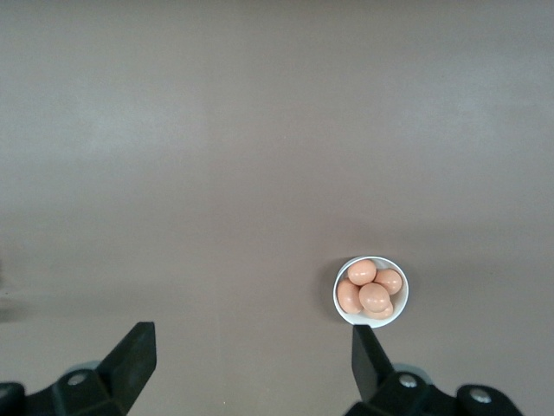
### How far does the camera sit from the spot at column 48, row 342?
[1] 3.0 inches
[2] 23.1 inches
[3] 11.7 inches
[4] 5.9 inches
[2]

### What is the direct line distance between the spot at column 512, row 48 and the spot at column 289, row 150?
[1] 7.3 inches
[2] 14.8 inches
[2]

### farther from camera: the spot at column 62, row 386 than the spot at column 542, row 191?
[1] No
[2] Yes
[1]

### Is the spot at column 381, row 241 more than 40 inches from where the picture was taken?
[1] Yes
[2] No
[2]

